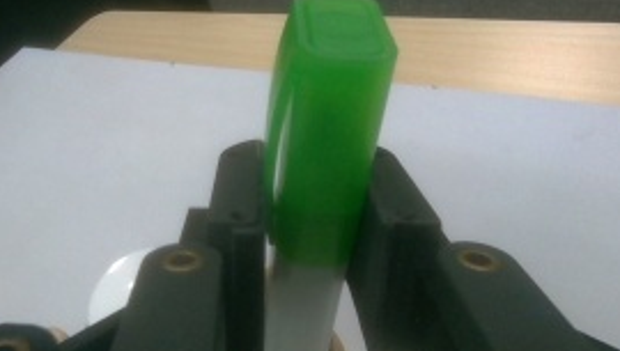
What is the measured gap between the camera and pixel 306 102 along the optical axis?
0.073m

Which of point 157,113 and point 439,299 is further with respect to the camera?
point 157,113

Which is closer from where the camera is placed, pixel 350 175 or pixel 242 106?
pixel 350 175

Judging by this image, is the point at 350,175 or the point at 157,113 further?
the point at 157,113

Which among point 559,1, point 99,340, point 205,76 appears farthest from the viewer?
point 559,1

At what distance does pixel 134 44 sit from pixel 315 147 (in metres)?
0.422

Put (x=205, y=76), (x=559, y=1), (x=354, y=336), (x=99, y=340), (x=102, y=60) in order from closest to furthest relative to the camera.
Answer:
1. (x=99, y=340)
2. (x=354, y=336)
3. (x=205, y=76)
4. (x=102, y=60)
5. (x=559, y=1)

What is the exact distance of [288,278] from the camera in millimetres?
89

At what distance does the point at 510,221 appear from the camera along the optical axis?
22.9cm

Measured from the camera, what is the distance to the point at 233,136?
30.4cm

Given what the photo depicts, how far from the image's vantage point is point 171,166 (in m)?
0.298

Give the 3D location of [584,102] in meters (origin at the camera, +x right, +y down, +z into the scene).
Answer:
(0.137, -0.038, 0.264)

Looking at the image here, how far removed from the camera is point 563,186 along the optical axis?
0.769 ft

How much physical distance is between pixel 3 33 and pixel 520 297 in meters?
1.051

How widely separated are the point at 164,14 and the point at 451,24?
27.5 centimetres

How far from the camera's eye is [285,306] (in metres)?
0.092

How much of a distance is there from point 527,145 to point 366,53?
206mm

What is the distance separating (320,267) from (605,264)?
165 millimetres

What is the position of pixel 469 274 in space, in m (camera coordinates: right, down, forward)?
(0.021, 0.013, 0.069)

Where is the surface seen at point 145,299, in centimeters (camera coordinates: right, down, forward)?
(-2.1, 1.6, 6.2)

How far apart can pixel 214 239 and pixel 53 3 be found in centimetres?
107.4

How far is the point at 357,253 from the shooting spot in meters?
0.087

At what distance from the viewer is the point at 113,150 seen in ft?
1.050
